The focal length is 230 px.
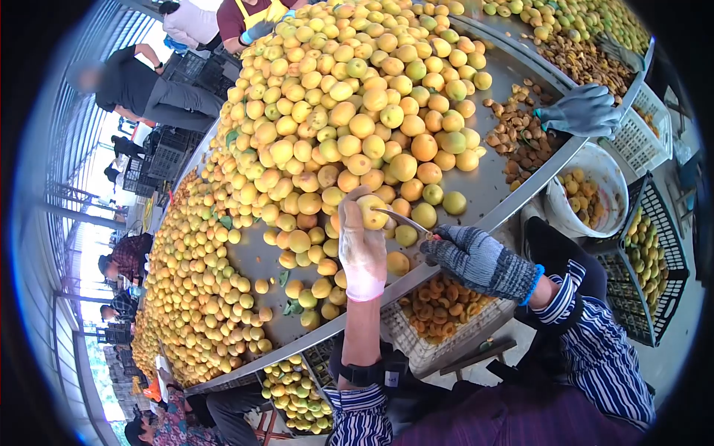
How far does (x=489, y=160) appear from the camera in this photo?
1.255ft

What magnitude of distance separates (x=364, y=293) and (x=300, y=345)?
0.913 ft

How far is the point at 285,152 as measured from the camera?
439 mm

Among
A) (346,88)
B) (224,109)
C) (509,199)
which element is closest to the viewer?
(509,199)

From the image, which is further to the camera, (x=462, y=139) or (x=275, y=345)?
(x=275, y=345)

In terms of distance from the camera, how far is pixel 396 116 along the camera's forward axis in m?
0.37

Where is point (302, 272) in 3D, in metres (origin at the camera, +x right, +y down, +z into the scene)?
(-0.154, 0.107, 0.559)

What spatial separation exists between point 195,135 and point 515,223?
7.888ft

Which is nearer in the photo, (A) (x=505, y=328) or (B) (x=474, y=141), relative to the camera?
(B) (x=474, y=141)

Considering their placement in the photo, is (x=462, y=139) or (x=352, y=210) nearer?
(x=352, y=210)

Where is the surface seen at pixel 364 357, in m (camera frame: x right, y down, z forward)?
(0.001, 0.181, 0.290)

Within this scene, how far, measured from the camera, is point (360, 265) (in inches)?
10.65

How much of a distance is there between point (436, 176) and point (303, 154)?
0.27m

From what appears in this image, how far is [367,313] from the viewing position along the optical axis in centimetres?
29.3

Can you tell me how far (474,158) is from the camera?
0.37m

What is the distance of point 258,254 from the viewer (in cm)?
61.8

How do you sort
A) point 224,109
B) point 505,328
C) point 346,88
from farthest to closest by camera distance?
1. point 505,328
2. point 224,109
3. point 346,88

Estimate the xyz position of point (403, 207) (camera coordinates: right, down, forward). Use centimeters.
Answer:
(7.2, -4.1, 40.5)

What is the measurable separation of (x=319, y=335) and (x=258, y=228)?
0.38 meters

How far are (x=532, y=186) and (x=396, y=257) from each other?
272 millimetres

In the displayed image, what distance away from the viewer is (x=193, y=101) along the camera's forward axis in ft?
3.71

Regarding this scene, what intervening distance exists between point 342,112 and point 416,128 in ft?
0.47

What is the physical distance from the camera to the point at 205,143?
2.917 ft
